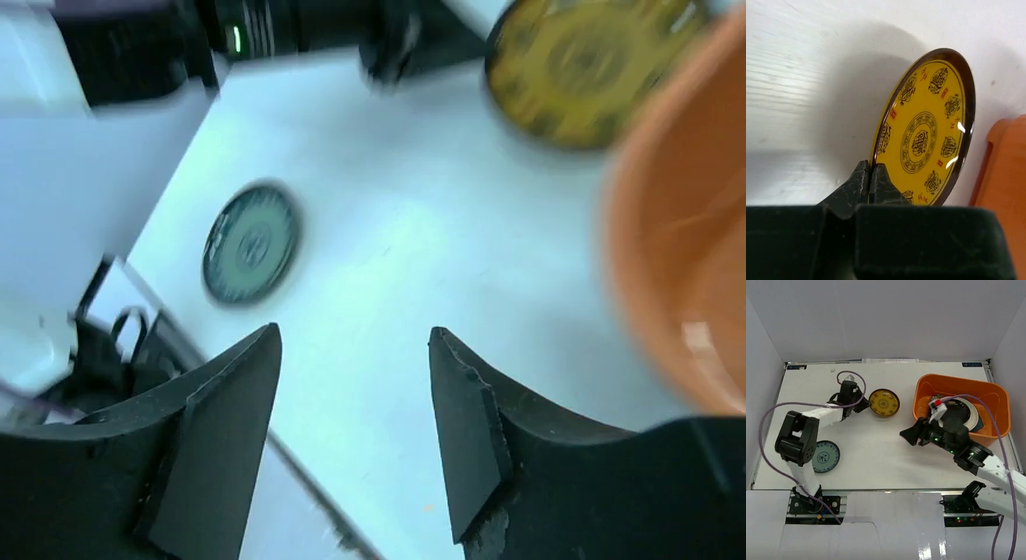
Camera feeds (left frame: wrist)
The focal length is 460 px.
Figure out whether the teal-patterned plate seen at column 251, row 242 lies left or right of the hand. left
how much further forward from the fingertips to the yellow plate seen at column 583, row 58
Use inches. about 10.6in
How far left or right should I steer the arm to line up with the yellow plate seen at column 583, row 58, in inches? 6.4in to the right
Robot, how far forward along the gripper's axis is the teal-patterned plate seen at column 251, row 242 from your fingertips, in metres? about 0.295m
